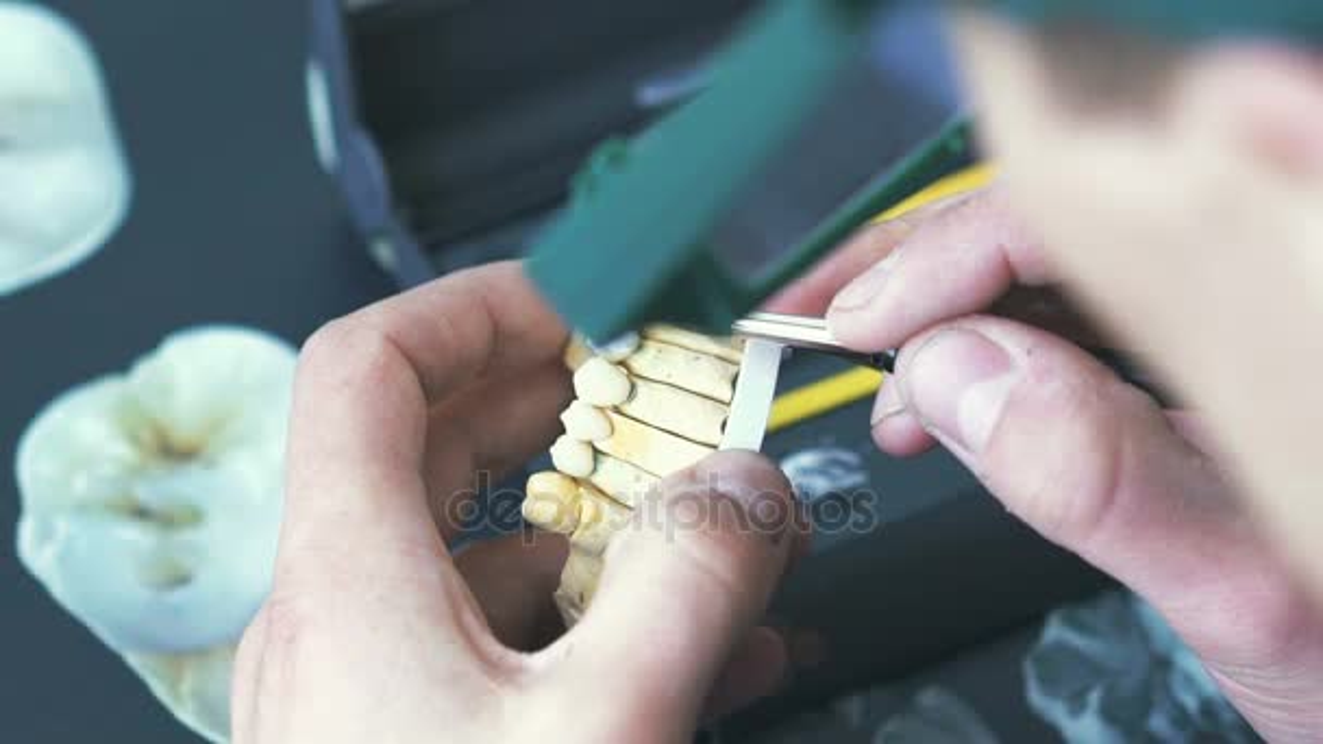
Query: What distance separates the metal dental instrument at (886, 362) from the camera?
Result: 26.2 centimetres.
